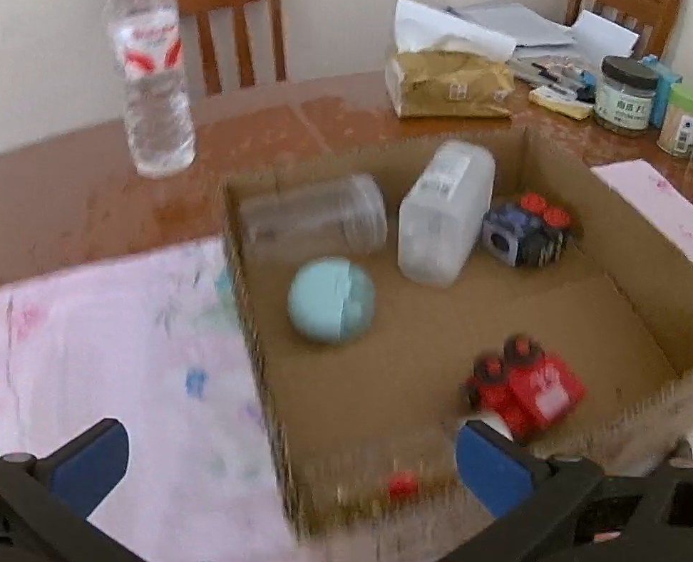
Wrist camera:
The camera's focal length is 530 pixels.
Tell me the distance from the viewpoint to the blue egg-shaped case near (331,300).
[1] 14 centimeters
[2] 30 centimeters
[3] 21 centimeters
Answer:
[2] 30 centimeters
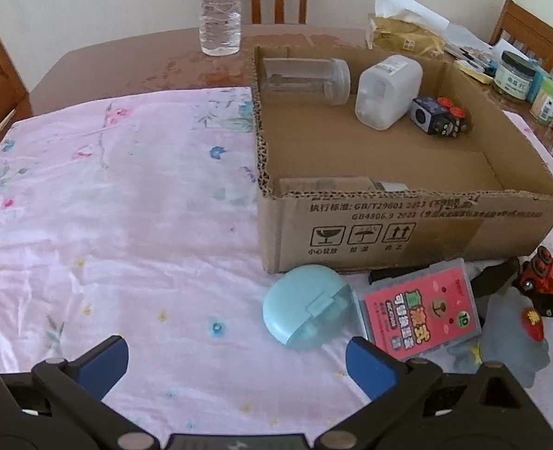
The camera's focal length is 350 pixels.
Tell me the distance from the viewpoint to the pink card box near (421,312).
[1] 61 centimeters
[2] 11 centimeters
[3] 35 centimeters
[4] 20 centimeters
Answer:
[4] 20 centimeters
